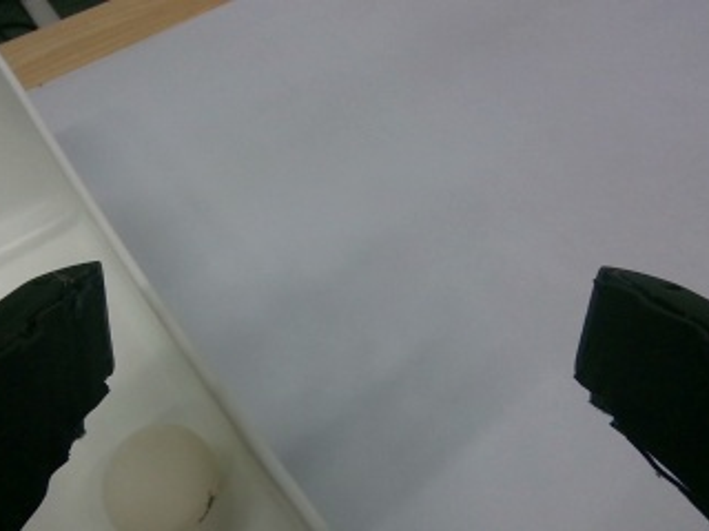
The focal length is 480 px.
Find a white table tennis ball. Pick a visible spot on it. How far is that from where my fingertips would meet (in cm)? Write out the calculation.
Where the fingertips would meet: pixel (342, 293), depth ≈ 11.2 cm
White table tennis ball: pixel (162, 474), depth ≈ 19.1 cm
Ahead = object depth - fingertip depth = 19.1 - 11.2 = 7.9 cm
Right of the fingertips ≈ -6.4 cm
Down from the fingertips ≈ 7.7 cm
Distance = sqrt(ahead^2 + right^2 + down^2) = sqrt(7.9^2 + (-6.4)^2 + 7.7^2) = 12.8 cm
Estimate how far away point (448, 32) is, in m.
0.34
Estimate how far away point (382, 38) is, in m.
0.33
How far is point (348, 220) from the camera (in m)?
0.25
